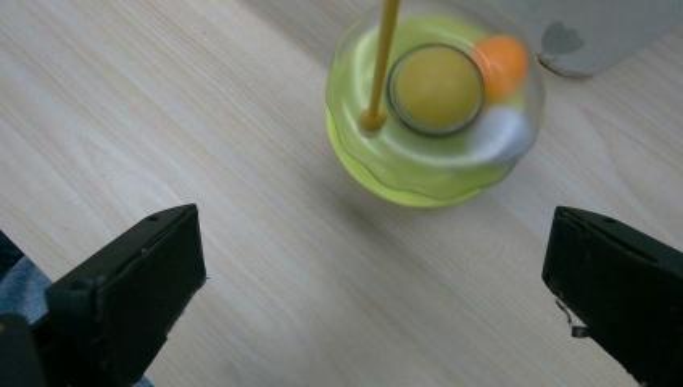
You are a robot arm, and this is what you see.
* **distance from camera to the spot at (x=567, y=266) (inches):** 3.2
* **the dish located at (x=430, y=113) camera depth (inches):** 4.9
